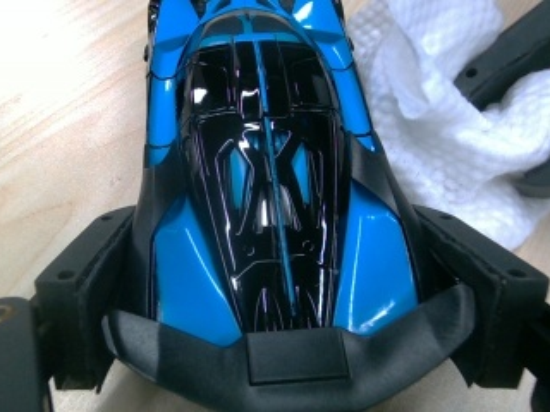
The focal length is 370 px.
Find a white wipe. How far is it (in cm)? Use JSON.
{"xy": [459, 150], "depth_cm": 9.8}
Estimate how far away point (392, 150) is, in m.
0.103
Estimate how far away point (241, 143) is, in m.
0.080
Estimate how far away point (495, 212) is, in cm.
10.6
